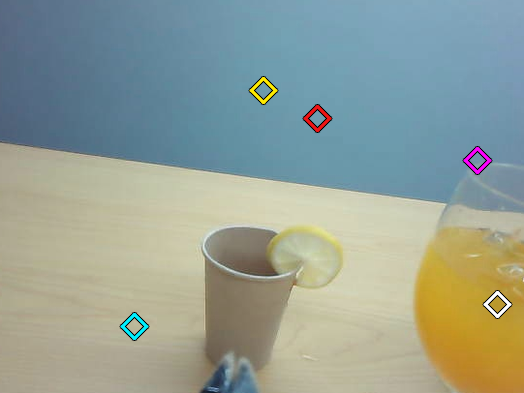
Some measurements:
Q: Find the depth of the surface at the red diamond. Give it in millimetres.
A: 708 mm
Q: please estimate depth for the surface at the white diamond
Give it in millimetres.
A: 163 mm
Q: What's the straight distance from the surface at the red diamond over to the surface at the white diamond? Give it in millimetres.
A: 570 mm
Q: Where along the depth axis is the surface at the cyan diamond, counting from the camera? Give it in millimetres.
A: 365 mm
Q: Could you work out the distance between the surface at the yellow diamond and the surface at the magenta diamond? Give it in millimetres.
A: 371 mm
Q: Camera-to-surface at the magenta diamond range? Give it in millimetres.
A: 723 mm
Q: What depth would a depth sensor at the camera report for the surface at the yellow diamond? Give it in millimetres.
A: 695 mm
